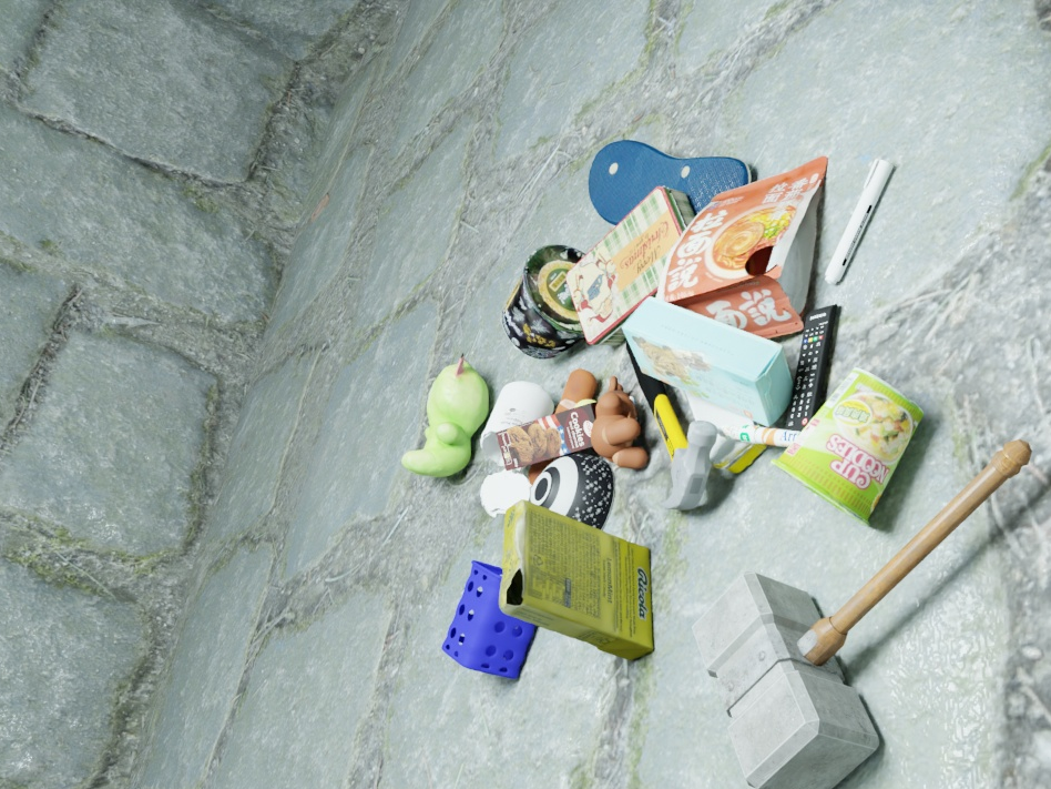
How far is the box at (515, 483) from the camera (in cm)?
136.1
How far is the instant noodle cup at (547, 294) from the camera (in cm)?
138.2
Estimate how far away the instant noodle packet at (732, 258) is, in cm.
110.7
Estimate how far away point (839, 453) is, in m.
0.809
